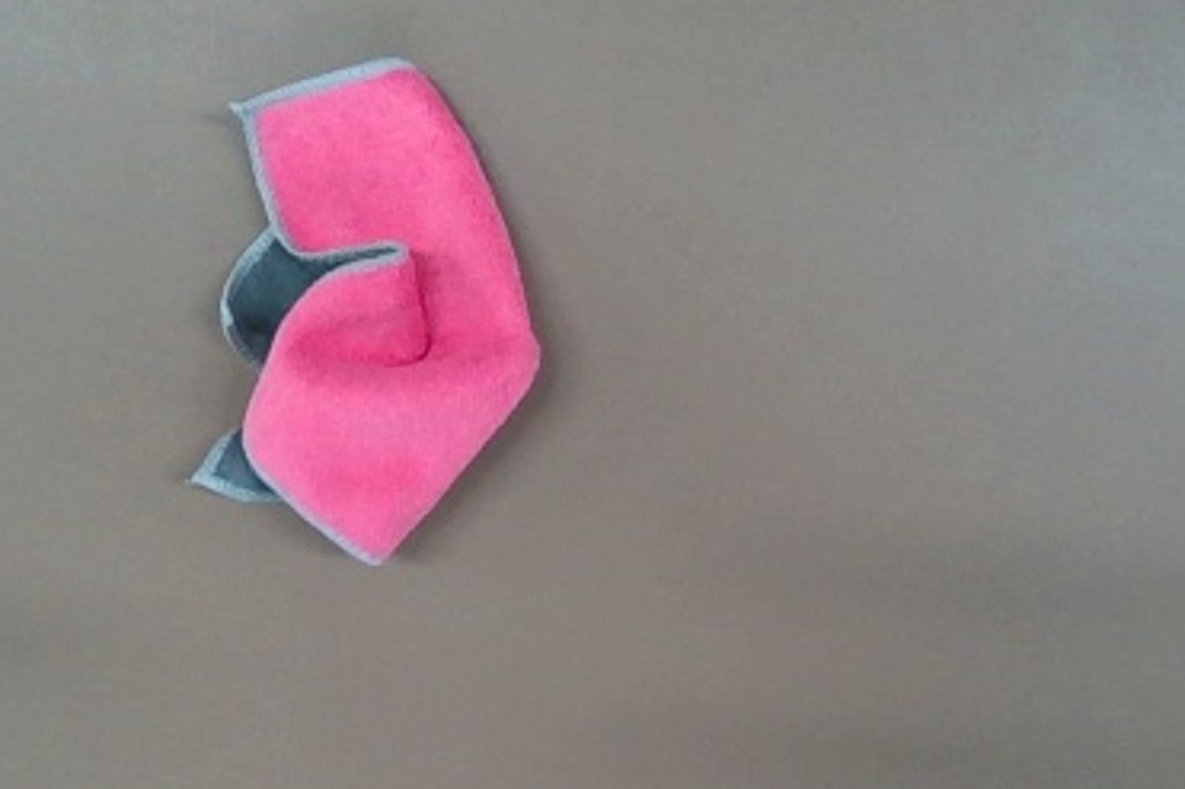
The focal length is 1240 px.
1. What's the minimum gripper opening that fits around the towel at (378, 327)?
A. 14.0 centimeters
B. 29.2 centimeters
A.
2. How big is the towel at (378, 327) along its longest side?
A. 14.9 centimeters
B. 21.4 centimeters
B.
